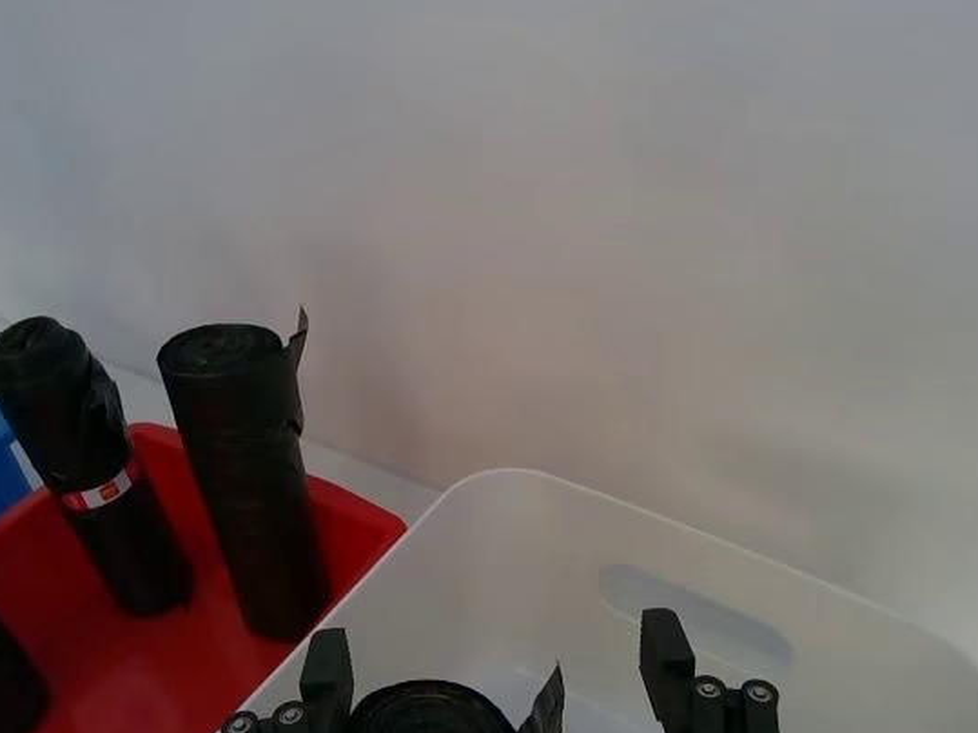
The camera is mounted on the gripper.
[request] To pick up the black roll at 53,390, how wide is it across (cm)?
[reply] 3.9 cm
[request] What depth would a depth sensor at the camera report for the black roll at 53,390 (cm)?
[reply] 27.8 cm
